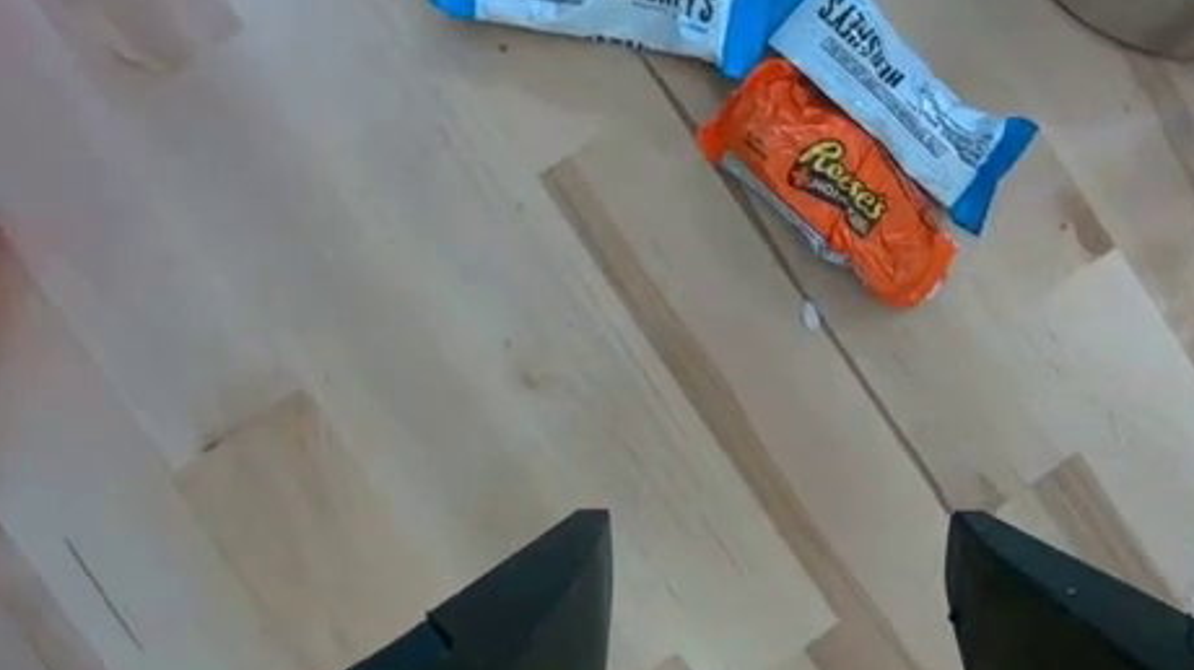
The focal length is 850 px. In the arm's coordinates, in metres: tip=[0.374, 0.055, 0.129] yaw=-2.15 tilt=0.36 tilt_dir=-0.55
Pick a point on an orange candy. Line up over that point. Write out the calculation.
Orange candy: at (782, 138)
Where the gripper would land: (763, 480)
Error right in the picture ≈ 0.004 m
Error up in the picture ≈ 0.093 m
Picture right, in the arm's axes = (cos(yaw), sin(yaw)) = (cos(-2.15), sin(-2.15)) = (-0.547, -0.837)
Picture up, in the arm's axes = (-sin(yaw), cos(yaw)) = (0.837, -0.547)
Move = error right × picture right + error up × picture up = 0.004 × (-0.547, -0.837) + 0.093 × (0.837, -0.547) = (0.076, -0.054) m
Goal = tip + move = (0.374, 0.055) + (0.076, -0.054) = (0.450, 0.001) m
Length of the move = √(0.076² + (-0.054)²) = 0.093 m
Lined up already (within 0.02 m)? 0.093 ≥ 0.02, so no
